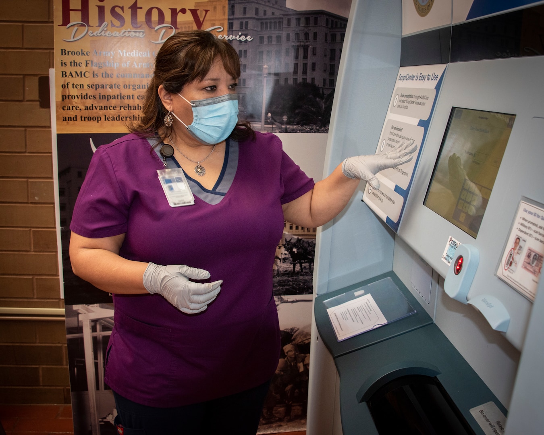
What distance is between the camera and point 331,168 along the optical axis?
1646 millimetres

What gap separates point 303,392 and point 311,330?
64 cm

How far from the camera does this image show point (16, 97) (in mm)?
2186

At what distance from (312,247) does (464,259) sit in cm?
136

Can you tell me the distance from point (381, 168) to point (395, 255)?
0.56 m

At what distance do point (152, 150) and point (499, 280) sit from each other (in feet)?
3.11

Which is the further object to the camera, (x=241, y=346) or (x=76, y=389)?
(x=76, y=389)

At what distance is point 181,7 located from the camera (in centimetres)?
181

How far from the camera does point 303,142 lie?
206 centimetres

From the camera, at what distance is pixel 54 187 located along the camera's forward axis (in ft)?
6.54

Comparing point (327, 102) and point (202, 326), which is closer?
point (202, 326)

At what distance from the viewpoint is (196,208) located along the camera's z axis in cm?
123

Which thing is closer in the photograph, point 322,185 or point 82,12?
point 322,185

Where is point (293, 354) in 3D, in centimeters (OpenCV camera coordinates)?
(12, 72, 231)

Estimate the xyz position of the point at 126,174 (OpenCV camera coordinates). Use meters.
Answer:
(-0.40, -0.12, 1.21)

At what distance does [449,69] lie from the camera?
44.0 inches

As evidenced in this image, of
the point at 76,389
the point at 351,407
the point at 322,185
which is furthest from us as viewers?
the point at 76,389

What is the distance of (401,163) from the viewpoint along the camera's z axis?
1243 mm

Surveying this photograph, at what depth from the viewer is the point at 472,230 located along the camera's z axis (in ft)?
3.01

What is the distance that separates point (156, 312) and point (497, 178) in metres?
0.96

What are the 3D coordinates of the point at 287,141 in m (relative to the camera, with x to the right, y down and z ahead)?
(0.07, -0.36, 2.05)

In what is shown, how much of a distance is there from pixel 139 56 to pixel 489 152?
148 centimetres

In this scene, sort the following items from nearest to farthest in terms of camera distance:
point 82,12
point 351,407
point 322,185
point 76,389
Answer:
point 351,407 → point 322,185 → point 82,12 → point 76,389
